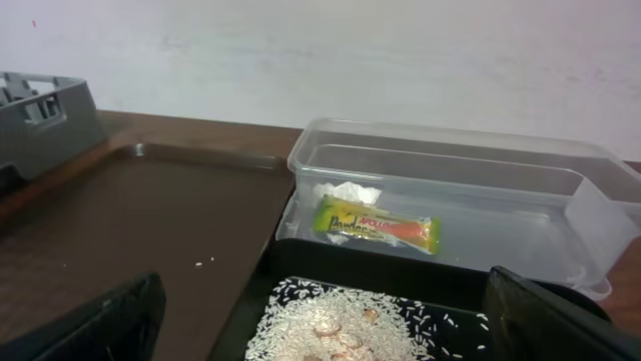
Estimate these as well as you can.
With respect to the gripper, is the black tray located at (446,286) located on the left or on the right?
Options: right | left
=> right
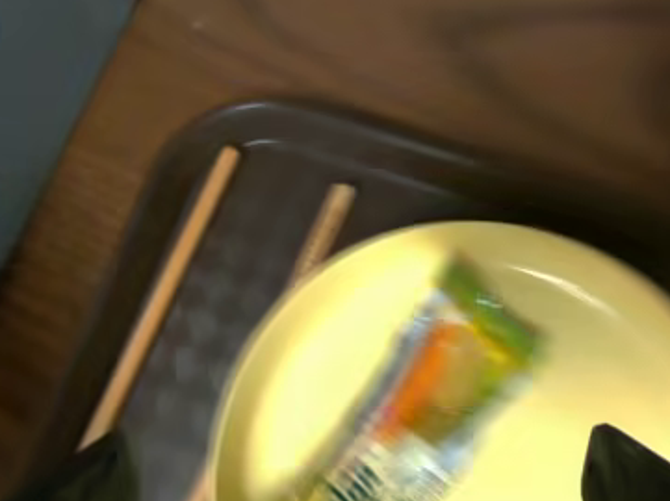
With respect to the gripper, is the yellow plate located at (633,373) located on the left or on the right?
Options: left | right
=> right
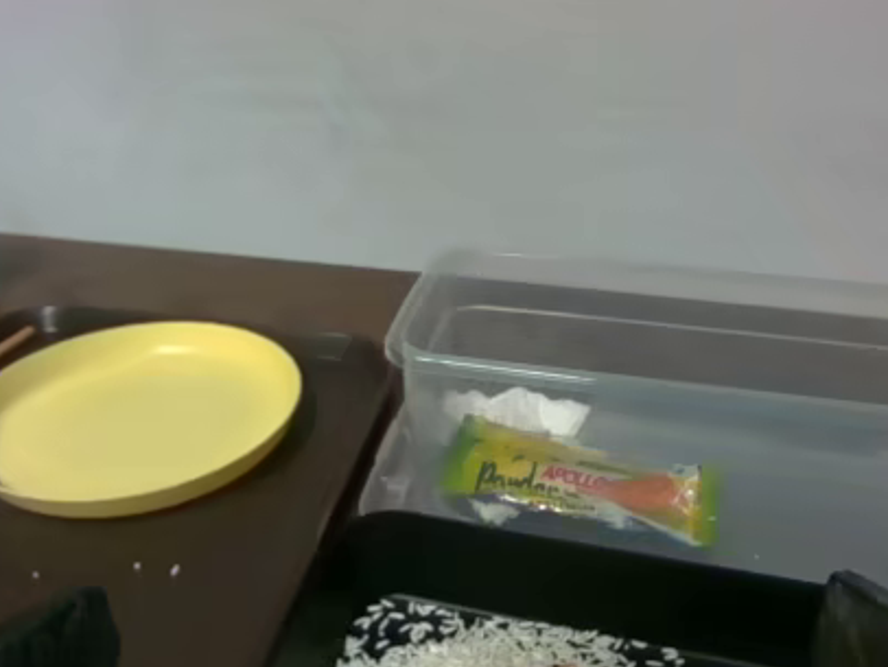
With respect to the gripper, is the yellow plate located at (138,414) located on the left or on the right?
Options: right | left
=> left
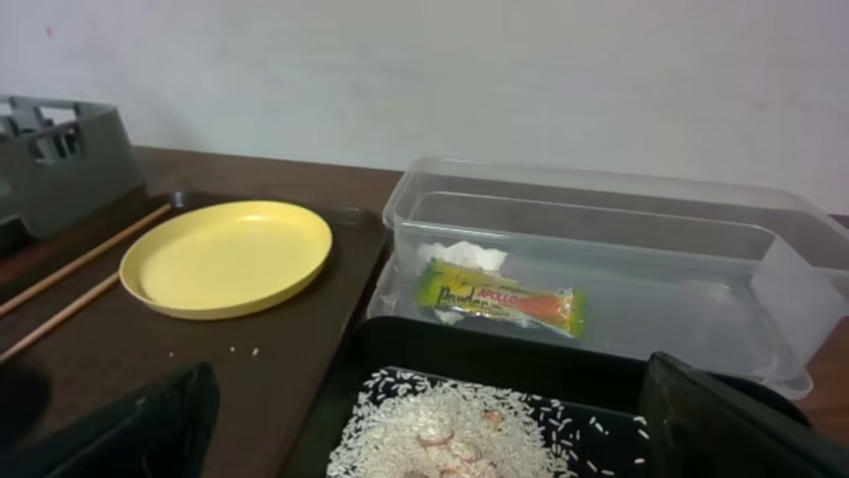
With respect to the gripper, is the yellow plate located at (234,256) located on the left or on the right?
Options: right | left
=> left
